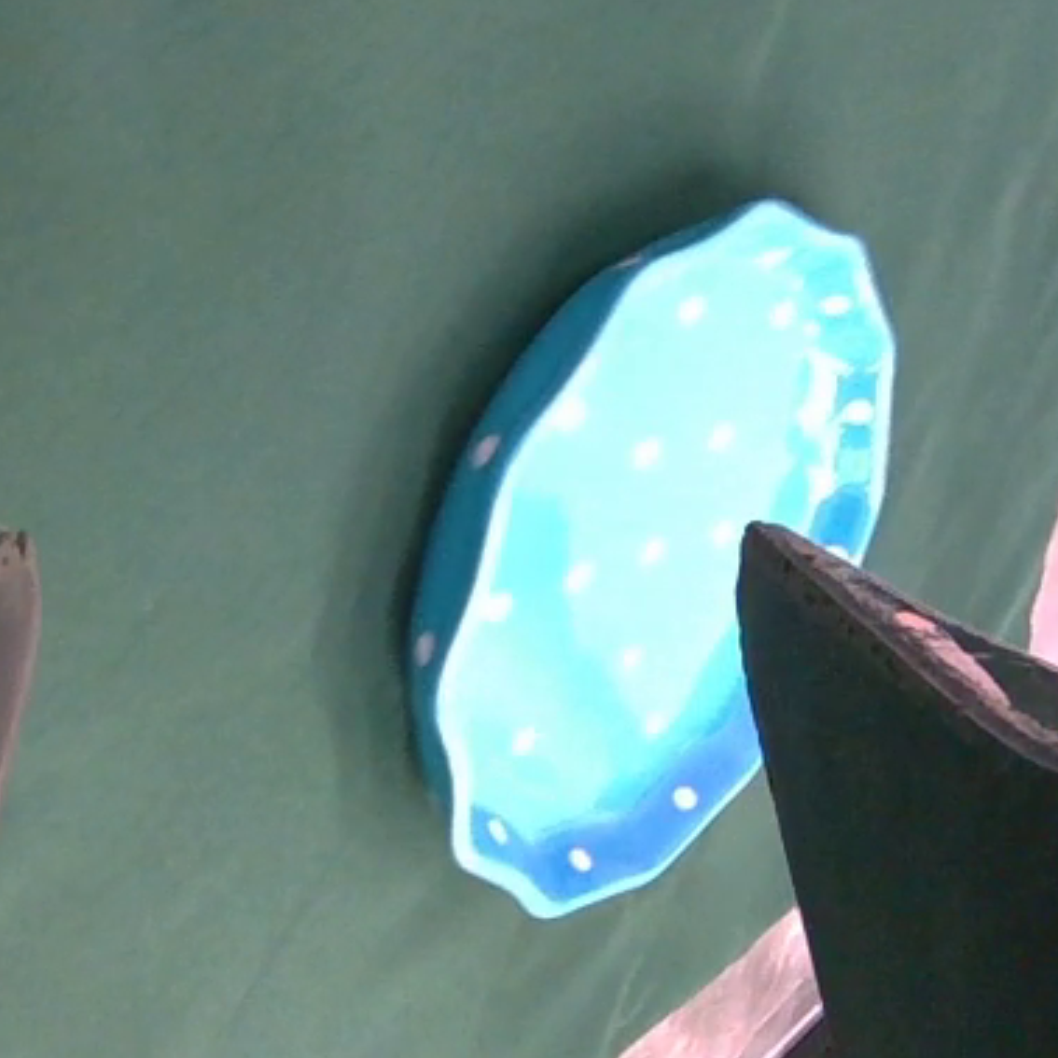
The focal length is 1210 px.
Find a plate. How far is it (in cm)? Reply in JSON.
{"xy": [687, 412], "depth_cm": 32.3}
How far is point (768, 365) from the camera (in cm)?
34.4
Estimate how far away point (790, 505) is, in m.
0.38
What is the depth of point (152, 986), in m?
0.26
